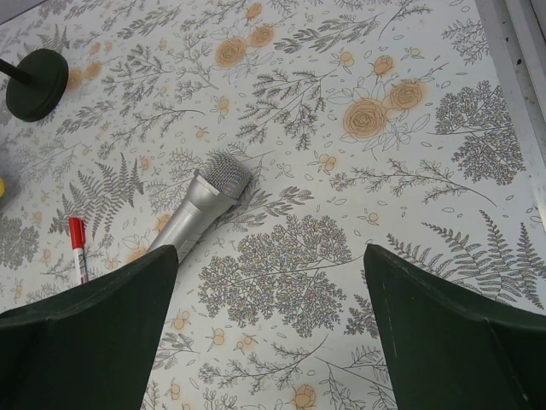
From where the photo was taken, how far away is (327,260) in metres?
0.294

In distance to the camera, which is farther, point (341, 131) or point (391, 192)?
point (341, 131)

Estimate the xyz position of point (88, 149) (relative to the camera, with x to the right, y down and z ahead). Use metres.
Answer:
(-0.243, -0.078, 0.437)

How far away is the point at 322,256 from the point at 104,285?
22.2 centimetres

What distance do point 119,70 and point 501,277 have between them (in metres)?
0.490

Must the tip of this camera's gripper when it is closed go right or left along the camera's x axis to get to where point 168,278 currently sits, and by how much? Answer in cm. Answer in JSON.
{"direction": "left", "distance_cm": 4.2}

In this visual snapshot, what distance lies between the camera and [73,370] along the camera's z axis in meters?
0.074

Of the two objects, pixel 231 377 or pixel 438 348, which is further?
pixel 231 377

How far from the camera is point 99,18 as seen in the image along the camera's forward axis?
0.492 meters

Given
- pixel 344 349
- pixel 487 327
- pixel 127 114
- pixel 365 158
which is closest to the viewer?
pixel 487 327

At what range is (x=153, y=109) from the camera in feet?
1.345

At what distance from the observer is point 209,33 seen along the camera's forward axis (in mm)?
404

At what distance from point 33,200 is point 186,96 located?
0.863 feet

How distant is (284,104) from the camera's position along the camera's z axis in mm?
344

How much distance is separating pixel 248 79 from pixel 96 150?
0.222 meters

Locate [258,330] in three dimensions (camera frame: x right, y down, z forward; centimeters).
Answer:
(-1.3, 11.0, 30.3)

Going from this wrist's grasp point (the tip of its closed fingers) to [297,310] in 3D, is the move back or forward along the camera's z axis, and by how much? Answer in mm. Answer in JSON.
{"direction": "forward", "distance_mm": 145}

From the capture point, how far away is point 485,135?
0.270 m

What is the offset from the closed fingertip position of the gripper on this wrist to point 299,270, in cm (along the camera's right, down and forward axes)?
(2.4, 3.6, 15.2)

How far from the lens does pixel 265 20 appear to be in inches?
14.85

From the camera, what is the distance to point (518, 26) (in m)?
0.281

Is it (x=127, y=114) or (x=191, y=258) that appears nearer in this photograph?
(x=191, y=258)

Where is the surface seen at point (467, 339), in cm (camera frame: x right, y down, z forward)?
(4.2, 2.8, 7.1)

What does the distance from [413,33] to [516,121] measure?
0.401ft

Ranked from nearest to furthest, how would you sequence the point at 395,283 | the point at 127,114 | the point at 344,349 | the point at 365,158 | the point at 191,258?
the point at 395,283
the point at 344,349
the point at 365,158
the point at 191,258
the point at 127,114

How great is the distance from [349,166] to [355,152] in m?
0.015

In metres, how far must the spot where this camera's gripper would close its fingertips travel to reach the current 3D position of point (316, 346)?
0.169
